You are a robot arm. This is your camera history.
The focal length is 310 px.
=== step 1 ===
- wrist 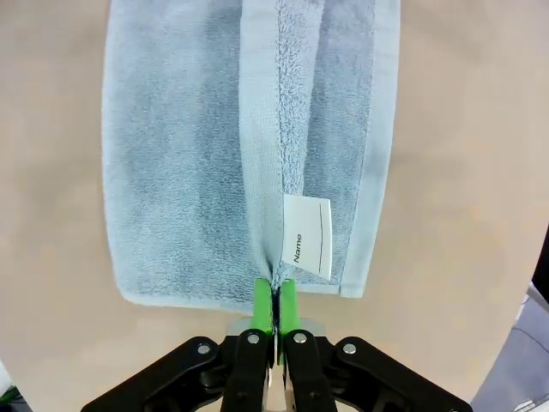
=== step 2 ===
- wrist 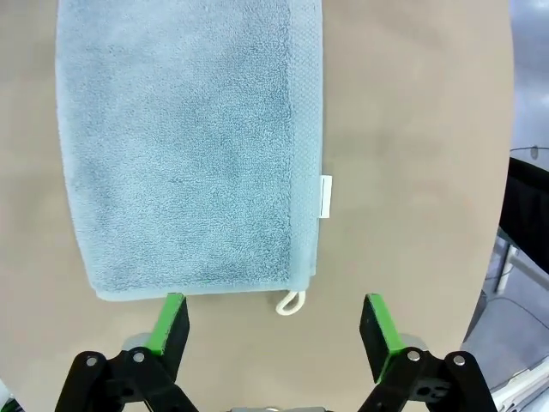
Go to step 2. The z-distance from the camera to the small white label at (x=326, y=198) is 215 mm.
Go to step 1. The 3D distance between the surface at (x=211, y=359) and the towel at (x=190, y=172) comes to 118 mm.
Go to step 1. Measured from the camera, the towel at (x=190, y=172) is 180 mm away.
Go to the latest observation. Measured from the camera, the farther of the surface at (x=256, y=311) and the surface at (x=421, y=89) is the surface at (x=256, y=311).
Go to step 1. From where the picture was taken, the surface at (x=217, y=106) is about 169 mm away.
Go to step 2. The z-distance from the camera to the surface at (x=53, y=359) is 235 mm.
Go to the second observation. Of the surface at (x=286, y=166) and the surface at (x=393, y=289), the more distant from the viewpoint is the surface at (x=393, y=289).
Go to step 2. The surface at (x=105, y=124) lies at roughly 176 mm from the camera.
